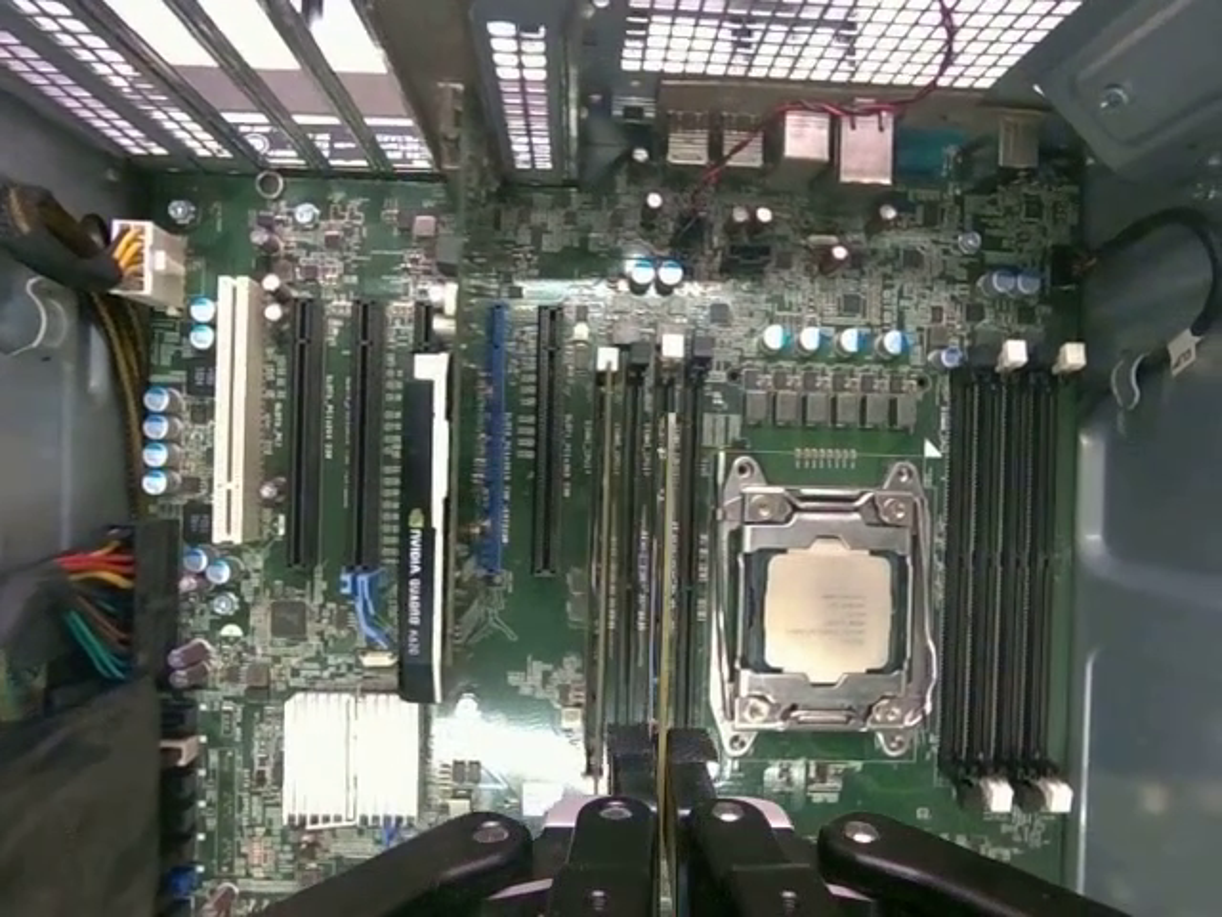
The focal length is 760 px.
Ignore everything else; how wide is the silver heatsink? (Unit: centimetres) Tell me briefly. Probably around 4.4 centimeters.
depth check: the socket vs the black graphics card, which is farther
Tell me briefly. The socket is farther.
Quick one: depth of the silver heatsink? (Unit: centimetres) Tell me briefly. About 24.7 centimeters.
